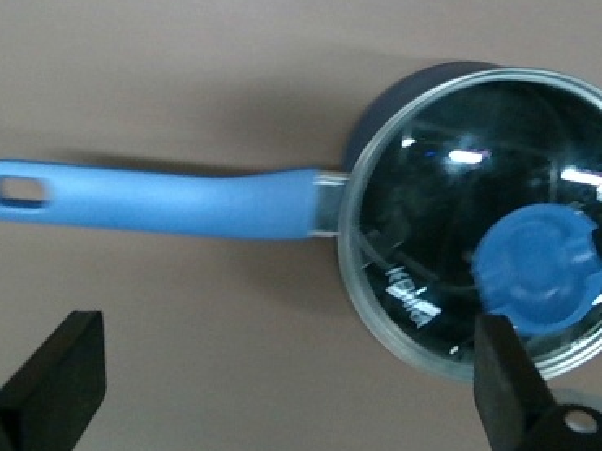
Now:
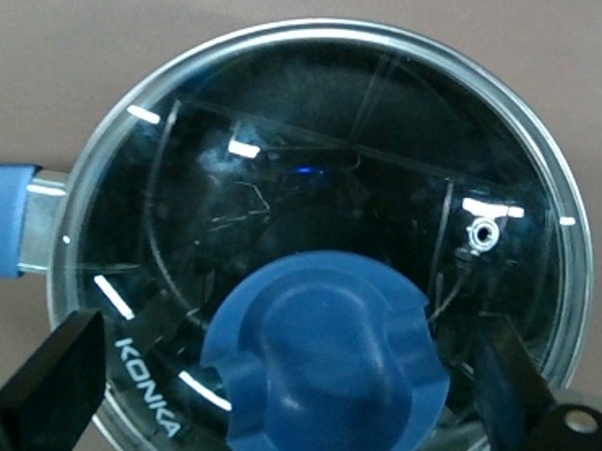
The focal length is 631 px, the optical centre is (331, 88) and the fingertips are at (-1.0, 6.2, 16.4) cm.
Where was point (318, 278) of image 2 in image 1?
[530, 219]
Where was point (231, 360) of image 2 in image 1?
[486, 269]
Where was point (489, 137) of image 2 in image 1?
[591, 132]
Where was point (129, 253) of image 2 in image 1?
[378, 220]
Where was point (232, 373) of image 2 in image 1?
[486, 276]
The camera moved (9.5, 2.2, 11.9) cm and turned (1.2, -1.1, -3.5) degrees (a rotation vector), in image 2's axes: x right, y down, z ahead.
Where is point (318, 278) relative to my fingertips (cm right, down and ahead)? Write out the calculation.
Same point in image 1: (530, 219)
Lens distortion: small
Without the rotation = (530, 219) rotated by (-1.2, 1.1, 3.5) degrees = (535, 246)
Parallax in x = 535 − 318 = 217 px
Pixels from centre = 535 − 331 = 204 px
Depth = (focal length × move right − pixels from centre × move ahead) ÷ parallax = (631 × 9.5 − 204 × 11.9) ÷ 217 = (5994.5 − 2427.6) ÷ 217 = 3566.9 ÷ 217 = 16.4 cm
Right of the camera = (x − centre x) × depth ÷ focal length = (318 − 331) × 16.4 ÷ 631 = -0.3 cm
Down from the camera = (y − centre y) × depth ÷ focal length = (278 − 88) × 16.4 ÷ 631 = 4.9 cm
Offset = (right, down, depth) − fingertips = (-0.3, 4.9, 16.4) − (-1.0, 6.2, 16.4) = (0.7, -1.3, 0.0) cm
Is that point where the fingertips would close? maybe
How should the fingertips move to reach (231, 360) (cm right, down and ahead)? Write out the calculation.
Same point in image 1: (486, 269)
Lens distortion: small
Without the rotation = (486, 269) rotated by (-1.2, 1.1, 3.5) degrees = (488, 294)
Parallax in x = 488 − 231 = 257 px
Pixels from centre = 488 − 331 = 157 px
Depth = (focal length × move right − pixels from centre × move ahead) ÷ parallax = (631 × 9.5 − 157 × 11.9) ÷ 257 = (5994.5 − 1868.3) ÷ 257 = 4126.2 ÷ 257 = 16.1 cm
Right of the camera = (x − centre x) × depth ÷ focal length = (231 − 331) × 16.1 ÷ 631 = -2.6 cm
Down from the camera = (y − centre y) × depth ÷ focal length = (360 − 88) × 16.1 ÷ 631 = 6.9 cm
Offset = (right, down, depth) − fingertips = (-2.6, 6.9, 16.1) − (-1.0, 6.2, 16.4) = (-1.6, 0.7, -0.3) cm
Is that point where the fingertips would close? yes
